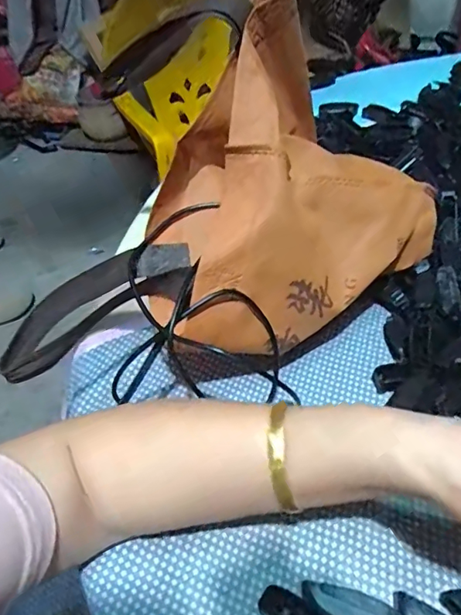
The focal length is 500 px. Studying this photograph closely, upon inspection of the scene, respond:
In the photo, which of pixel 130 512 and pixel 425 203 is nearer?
pixel 130 512

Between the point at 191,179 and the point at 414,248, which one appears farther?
the point at 414,248

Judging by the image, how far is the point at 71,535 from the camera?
286 mm

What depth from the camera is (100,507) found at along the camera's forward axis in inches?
11.43

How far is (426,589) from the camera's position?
29.1 centimetres

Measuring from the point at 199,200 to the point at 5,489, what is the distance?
224mm

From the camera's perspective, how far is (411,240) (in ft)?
1.34

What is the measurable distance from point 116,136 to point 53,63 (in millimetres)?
459

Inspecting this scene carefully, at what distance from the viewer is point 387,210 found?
382mm

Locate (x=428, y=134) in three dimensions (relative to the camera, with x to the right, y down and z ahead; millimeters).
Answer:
(231, -202, 575)

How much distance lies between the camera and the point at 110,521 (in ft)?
0.95

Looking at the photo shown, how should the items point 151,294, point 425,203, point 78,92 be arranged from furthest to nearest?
1. point 78,92
2. point 425,203
3. point 151,294

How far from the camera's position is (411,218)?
0.40m

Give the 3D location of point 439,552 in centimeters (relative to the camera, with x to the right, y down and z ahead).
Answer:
(12.7, 14.8, 30.4)

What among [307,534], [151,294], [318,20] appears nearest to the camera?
[307,534]

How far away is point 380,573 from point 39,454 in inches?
8.44

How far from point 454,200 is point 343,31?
187.7 cm

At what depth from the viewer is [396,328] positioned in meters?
0.41

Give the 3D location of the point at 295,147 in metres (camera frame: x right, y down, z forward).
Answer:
(0.048, -0.120, 0.369)

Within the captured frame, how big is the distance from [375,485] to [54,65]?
9.189 ft

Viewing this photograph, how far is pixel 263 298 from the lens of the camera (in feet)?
1.10

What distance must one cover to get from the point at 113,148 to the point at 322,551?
8.813 feet
